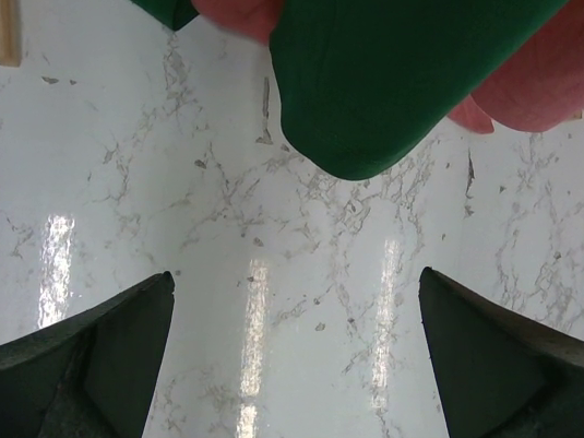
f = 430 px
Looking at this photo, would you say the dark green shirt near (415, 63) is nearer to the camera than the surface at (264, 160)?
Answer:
Yep.
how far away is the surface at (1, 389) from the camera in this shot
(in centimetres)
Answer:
6.5cm.
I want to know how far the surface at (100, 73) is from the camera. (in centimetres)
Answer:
34.0cm.
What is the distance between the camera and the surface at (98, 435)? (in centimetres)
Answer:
9.4cm.
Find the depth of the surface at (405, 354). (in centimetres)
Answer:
45.1cm.
